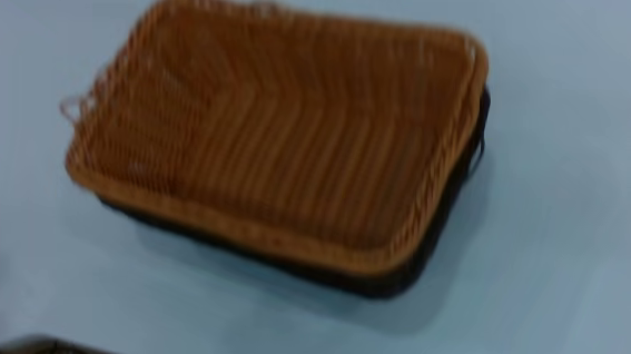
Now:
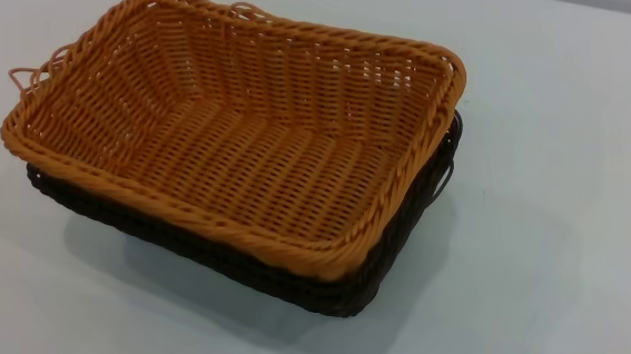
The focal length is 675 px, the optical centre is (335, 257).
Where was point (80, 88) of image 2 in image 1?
[125, 105]
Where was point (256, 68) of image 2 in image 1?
[284, 59]
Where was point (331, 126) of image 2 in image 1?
[363, 104]
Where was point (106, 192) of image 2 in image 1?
[171, 219]
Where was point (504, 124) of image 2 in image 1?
[534, 62]
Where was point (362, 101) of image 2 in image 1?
[389, 83]
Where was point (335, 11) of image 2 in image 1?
out of view
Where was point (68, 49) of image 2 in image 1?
[106, 69]
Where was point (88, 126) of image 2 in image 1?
[139, 139]
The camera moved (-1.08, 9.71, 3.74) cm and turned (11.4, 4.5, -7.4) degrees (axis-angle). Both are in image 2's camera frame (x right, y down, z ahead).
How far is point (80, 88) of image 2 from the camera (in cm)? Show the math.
Match in image 1: (125, 105)
Lens distortion: small
Without the rotation = (125, 105) rotated by (-11.4, -4.5, 7.4) degrees = (85, 210)
Shift in y = 210 − 88 = 122 px
Pixels from centre = 210 − 257 = -47 px
Depth = (focal length × move down − pixels from centre × move ahead) ÷ shift = (675 × 9.71 − (-47) × 3.74) ÷ 122 = (6554.25 − (-175.78)) ÷ 122 = 6730.03 ÷ 122 = 55.2 cm
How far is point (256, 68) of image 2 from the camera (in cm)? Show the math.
Match in image 1: (284, 59)
Lens distortion: small
Without the rotation = (284, 59) rotated by (-11.4, -4.5, 7.4) degrees = (250, 189)
Shift in y = 189 − 68 = 121 px
Pixels from centre = 189 − 257 = -68 px
Depth = (focal length × move down − pixels from centre × move ahead) ÷ shift = (675 × 9.71 − (-68) × 3.74) ÷ 121 = (6554.25 − (-254.32)) ÷ 121 = 6808.57 ÷ 121 = 56.3 cm
